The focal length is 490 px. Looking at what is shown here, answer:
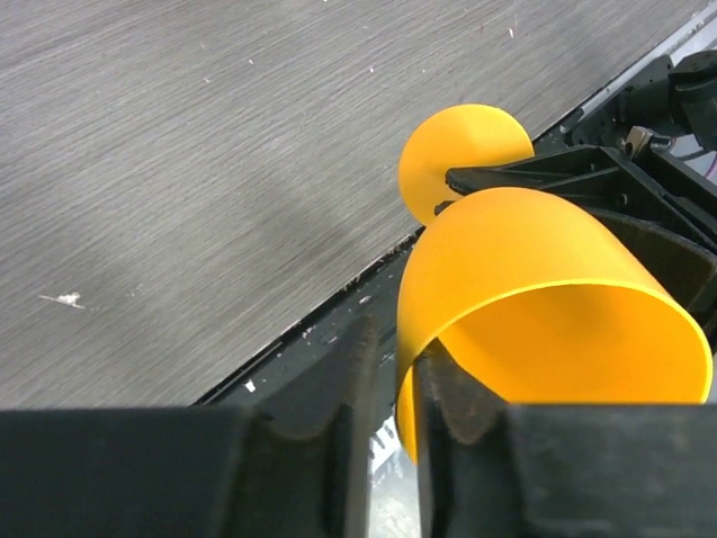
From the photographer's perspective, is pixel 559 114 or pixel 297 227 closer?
pixel 297 227

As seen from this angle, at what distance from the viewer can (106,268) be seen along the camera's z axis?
31.9 cm

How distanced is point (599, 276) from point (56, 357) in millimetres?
315

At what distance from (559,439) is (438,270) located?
98 mm

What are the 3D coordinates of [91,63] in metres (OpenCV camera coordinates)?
(-0.164, -0.127, 0.314)

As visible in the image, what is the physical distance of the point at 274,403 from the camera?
0.274 feet

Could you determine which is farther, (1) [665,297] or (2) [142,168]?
(2) [142,168]

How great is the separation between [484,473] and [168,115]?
0.340 m

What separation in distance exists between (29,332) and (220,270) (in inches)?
4.46

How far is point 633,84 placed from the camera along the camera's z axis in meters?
0.504

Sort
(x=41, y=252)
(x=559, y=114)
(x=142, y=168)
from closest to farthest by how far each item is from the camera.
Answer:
1. (x=41, y=252)
2. (x=142, y=168)
3. (x=559, y=114)

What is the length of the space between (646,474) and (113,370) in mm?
343

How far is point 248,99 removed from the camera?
1.155ft

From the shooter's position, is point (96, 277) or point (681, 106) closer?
point (96, 277)

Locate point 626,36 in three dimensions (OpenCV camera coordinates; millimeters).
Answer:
(299, -260, 514)

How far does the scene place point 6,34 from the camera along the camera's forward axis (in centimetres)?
29.8

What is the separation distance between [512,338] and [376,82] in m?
0.282

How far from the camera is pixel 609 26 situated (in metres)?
0.504

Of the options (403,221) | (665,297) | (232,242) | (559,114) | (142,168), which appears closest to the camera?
(665,297)

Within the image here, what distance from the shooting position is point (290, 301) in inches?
14.42

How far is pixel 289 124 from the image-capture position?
0.365 m

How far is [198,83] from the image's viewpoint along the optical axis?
33.9 centimetres

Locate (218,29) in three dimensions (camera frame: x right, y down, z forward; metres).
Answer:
(-0.095, -0.165, 0.344)
